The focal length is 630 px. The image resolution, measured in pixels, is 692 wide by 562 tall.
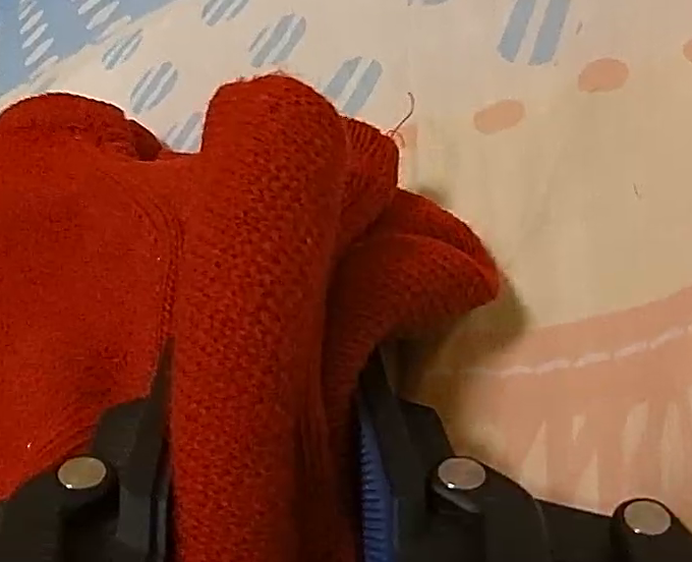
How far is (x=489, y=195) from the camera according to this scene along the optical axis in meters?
0.15

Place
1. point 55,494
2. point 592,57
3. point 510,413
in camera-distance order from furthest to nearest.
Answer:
point 592,57 > point 510,413 > point 55,494

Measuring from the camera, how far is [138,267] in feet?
0.49

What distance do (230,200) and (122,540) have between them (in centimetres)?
5.4

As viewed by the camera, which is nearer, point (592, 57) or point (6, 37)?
point (592, 57)

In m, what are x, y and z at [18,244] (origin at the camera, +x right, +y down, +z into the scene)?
(-0.095, -0.009, 0.166)

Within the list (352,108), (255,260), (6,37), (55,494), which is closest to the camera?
(55,494)

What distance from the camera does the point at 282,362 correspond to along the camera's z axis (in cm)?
9.0

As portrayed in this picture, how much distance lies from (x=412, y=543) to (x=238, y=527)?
2.2cm

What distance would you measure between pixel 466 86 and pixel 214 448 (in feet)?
0.44

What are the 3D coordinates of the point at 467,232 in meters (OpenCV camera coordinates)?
(0.027, -0.010, 0.138)

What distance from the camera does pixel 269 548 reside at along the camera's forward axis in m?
0.08

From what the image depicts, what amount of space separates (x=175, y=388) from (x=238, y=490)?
1.8cm

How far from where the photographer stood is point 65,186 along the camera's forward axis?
17.9cm

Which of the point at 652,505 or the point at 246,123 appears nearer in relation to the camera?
the point at 652,505

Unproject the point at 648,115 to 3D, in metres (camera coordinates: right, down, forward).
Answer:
(0.077, -0.038, 0.141)

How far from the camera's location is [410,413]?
0.322 feet

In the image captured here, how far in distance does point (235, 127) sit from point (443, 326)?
0.221ft

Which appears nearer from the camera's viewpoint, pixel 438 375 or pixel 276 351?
pixel 276 351

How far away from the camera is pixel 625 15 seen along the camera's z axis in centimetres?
16.1

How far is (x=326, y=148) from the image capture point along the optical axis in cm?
10.3

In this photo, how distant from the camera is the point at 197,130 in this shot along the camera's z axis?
0.23 metres

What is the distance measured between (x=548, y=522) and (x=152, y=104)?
24.3 cm
